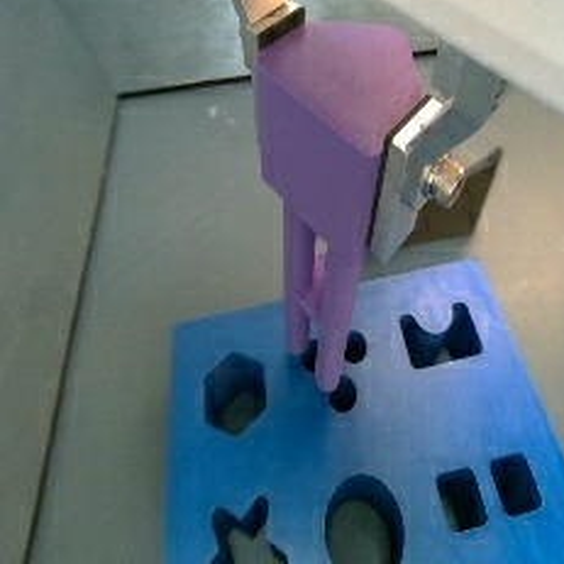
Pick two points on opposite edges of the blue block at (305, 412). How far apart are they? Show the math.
Real span ≈ 22.8 cm
Edge pixels: (172, 412), (543, 412)
Span in pixels = 543 − 172 = 371 px
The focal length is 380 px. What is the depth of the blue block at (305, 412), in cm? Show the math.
Depth = focal length × real span ÷ span in pixels = 380 × 22.8 ÷ 371 = 23.4 cm
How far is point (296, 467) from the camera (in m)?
0.221
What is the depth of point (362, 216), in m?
0.143
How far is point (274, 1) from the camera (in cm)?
13.2
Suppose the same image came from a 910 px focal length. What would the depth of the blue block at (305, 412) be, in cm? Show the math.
Depth = focal length × real span ÷ span in pixels = 910 × 22.8 ÷ 371 = 55.9 cm
